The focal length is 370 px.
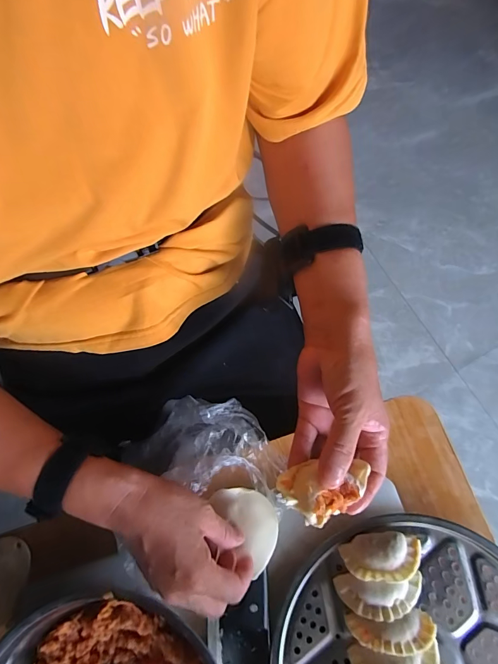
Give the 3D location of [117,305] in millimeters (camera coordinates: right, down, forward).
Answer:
(-105, -21, 293)

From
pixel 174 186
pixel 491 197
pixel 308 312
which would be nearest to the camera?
pixel 174 186

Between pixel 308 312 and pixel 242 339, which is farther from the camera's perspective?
pixel 242 339

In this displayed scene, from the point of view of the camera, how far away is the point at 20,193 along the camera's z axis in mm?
211

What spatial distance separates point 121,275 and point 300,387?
0.566 feet

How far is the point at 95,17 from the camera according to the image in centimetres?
16.7

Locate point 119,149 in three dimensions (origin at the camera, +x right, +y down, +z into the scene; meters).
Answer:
(-0.075, -0.106, 0.213)

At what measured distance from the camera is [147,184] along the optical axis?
0.768 feet

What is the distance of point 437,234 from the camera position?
1.06m

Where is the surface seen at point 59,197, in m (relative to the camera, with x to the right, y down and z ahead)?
(-0.113, -0.080, 0.221)

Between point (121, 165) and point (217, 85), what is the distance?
73 mm

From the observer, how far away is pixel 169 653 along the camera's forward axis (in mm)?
333

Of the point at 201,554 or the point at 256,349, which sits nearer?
the point at 201,554

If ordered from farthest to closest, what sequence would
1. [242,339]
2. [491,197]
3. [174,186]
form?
1. [491,197]
2. [242,339]
3. [174,186]

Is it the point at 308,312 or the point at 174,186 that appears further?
the point at 308,312

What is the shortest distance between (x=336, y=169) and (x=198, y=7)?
0.543 ft

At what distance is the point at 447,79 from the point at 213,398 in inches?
56.40

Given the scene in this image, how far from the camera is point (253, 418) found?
382 mm

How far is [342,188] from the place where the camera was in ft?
1.02

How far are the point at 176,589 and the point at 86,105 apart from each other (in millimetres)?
326

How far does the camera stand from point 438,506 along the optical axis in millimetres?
392

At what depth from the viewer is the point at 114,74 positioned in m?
0.19

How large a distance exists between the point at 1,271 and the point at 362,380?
258 millimetres
